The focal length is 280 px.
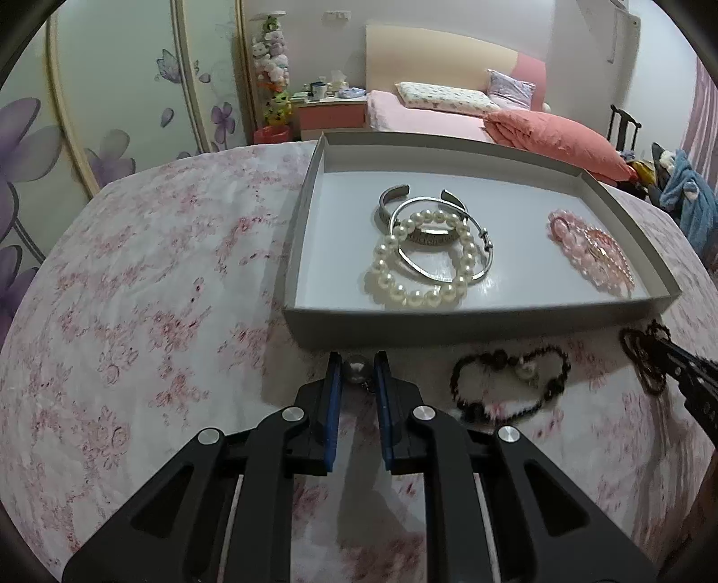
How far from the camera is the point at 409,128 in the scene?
115.2 centimetres

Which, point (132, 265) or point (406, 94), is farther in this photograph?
point (406, 94)

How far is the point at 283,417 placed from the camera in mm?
72

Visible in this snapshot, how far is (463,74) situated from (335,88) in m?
0.964

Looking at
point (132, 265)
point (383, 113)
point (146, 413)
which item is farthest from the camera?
point (383, 113)

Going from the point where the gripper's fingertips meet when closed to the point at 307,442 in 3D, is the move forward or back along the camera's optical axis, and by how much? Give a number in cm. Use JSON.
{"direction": "back", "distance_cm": 6.4}

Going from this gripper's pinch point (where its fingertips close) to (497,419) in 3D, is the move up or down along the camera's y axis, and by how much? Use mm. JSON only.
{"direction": "down", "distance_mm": 26}

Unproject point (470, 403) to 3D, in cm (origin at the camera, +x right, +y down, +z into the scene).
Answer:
(5.3, 5.3, 11.6)

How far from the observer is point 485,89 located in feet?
5.046

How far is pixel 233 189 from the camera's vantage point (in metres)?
0.236

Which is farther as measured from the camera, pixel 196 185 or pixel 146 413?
pixel 196 185

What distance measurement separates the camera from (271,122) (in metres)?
1.667

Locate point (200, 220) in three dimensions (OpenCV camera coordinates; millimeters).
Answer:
(-137, -62, 207)

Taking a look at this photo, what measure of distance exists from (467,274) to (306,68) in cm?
216.8

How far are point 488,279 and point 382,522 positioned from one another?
5.87 inches

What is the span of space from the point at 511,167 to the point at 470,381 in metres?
0.249

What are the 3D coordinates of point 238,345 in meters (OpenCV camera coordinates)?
(-0.063, 0.029, 0.135)

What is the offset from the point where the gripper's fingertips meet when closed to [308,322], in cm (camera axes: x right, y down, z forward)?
(-2.1, -2.2, -1.8)

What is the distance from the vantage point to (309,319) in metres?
0.112

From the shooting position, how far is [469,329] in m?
0.120

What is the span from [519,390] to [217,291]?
0.182 metres

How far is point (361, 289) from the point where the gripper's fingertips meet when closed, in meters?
0.045

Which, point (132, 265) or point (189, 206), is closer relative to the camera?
point (132, 265)

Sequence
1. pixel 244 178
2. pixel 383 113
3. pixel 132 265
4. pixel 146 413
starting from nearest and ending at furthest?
1. pixel 146 413
2. pixel 132 265
3. pixel 244 178
4. pixel 383 113

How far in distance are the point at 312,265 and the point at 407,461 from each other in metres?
0.128

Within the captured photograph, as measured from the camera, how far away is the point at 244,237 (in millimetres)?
189

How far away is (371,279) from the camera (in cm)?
16.2
